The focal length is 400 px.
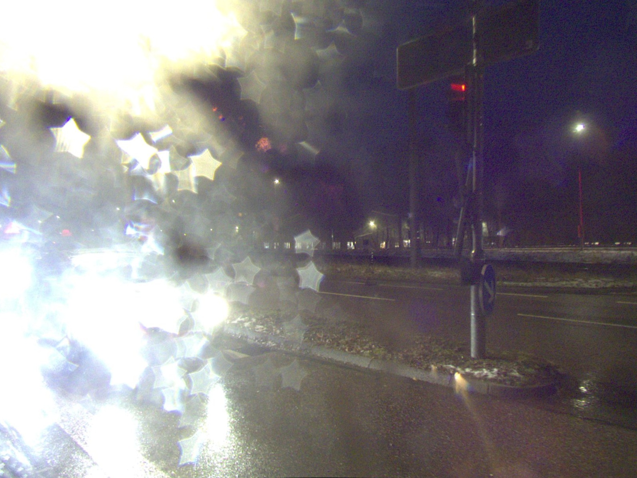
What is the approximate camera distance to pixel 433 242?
56530 mm

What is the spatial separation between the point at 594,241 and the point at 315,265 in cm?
3856

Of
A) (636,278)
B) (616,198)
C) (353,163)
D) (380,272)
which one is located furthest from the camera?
(353,163)

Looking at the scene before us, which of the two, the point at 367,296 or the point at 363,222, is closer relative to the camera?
the point at 367,296

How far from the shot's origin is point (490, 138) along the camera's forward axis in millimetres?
4472

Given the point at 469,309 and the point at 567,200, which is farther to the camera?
the point at 567,200

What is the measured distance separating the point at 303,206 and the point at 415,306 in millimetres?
69659

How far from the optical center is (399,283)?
14115 millimetres

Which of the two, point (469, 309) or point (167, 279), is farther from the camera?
point (469, 309)

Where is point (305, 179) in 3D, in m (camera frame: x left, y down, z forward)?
(2.15, -9.47, 65.45)

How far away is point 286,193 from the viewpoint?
231 ft

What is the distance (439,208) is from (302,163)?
2301 centimetres

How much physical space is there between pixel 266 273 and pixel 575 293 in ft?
42.0

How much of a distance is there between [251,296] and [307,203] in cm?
5555

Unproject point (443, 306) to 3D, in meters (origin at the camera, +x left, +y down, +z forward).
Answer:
(-2.92, 1.54, 9.25)

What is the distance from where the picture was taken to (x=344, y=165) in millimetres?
66157

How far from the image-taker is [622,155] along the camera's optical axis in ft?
126

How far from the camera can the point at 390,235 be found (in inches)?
2157

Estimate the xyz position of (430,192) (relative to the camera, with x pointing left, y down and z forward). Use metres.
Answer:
(-14.35, -5.80, 50.62)

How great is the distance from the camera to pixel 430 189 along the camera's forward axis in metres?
51.5

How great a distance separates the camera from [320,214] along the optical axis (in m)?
74.7

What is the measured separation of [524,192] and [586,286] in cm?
3566

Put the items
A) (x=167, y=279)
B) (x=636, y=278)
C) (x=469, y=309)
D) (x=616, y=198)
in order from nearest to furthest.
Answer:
(x=167, y=279)
(x=469, y=309)
(x=636, y=278)
(x=616, y=198)
